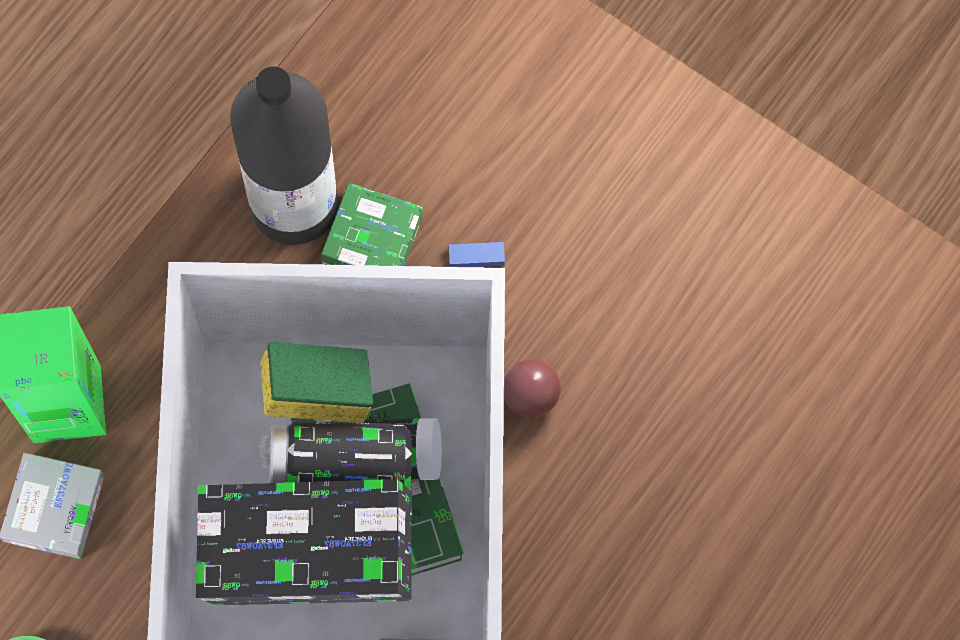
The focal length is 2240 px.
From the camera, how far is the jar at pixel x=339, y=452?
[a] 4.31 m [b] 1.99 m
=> b
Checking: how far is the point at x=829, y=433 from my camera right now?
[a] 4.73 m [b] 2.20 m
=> b
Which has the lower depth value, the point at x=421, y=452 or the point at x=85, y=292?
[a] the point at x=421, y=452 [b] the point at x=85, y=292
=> a
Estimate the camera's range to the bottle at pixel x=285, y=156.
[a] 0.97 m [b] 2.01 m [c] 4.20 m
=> b
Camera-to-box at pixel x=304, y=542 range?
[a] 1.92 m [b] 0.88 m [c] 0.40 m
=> a
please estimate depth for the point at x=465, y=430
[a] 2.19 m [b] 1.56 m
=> a
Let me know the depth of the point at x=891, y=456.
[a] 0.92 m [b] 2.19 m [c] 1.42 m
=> b
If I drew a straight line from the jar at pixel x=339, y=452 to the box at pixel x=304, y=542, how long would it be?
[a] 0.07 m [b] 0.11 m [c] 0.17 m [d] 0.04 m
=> b
